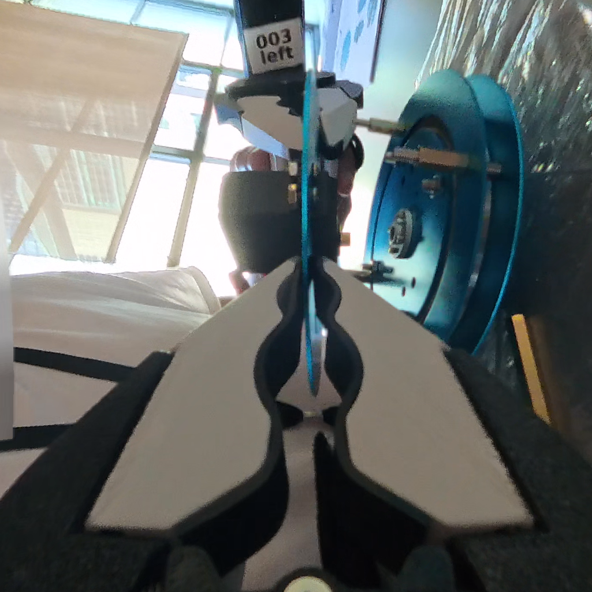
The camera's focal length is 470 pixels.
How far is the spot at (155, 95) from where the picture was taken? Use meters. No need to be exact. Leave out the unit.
3.00

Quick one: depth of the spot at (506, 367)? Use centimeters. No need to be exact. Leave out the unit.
15

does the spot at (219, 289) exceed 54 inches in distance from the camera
Yes.

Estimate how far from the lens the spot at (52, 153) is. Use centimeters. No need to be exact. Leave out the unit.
252

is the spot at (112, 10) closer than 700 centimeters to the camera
Yes.

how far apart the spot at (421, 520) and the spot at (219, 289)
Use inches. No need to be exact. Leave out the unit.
96

